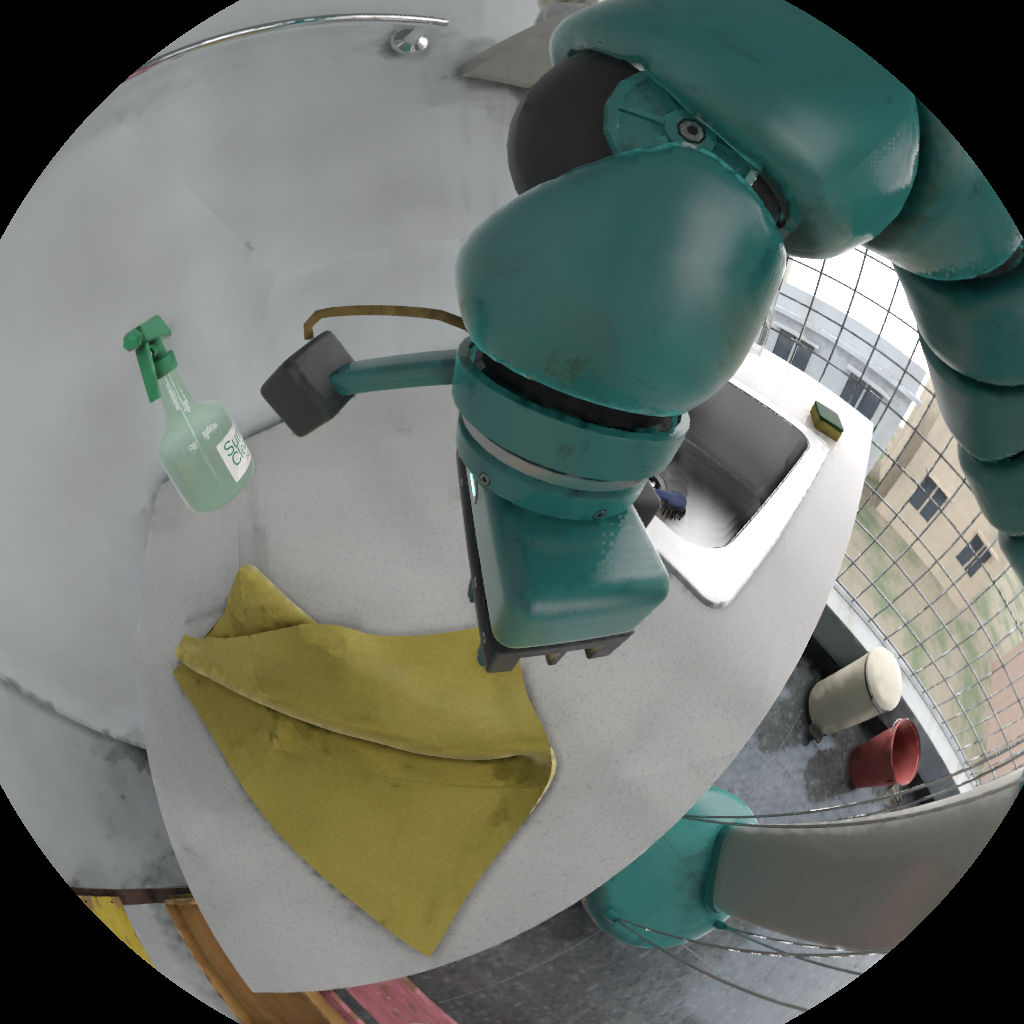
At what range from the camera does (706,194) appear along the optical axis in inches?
1.20

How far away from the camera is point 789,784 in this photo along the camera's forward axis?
699 millimetres

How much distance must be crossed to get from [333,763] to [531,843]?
13.2 cm

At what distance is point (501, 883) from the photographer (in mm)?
121

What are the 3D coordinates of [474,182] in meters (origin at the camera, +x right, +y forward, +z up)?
(-0.053, 0.335, 0.464)

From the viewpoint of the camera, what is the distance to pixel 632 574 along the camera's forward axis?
0.08m

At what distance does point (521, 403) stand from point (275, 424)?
0.51 metres

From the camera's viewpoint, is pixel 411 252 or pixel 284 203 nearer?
pixel 284 203

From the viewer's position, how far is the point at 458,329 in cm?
50.2

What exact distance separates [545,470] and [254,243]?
46.7cm

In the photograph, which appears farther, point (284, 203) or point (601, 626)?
point (284, 203)

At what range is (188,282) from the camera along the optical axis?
0.715 feet

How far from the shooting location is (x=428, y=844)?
135 mm

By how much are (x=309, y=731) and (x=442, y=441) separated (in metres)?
0.32

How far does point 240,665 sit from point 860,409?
32.808ft

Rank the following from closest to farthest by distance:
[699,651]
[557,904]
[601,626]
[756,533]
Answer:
[601,626] → [557,904] → [699,651] → [756,533]

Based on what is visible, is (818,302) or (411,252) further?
(818,302)

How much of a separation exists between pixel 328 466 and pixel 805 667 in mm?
1748

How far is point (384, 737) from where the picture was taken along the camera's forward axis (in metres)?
0.17

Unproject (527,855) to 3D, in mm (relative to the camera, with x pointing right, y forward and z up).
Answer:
(9, 135, -203)

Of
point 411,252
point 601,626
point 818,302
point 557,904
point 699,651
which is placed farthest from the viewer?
point 818,302

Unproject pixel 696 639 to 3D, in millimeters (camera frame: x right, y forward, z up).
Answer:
(145, 235, -100)

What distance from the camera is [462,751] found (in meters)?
0.16
